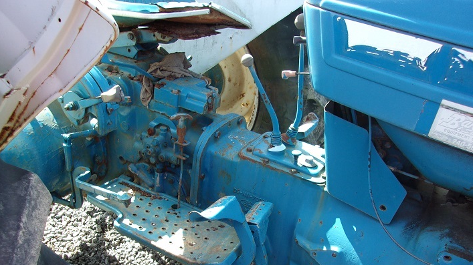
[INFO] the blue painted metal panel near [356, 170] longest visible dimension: 0.35 metres.
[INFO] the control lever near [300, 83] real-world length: 0.41 metres.
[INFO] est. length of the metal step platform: 0.49 metres.
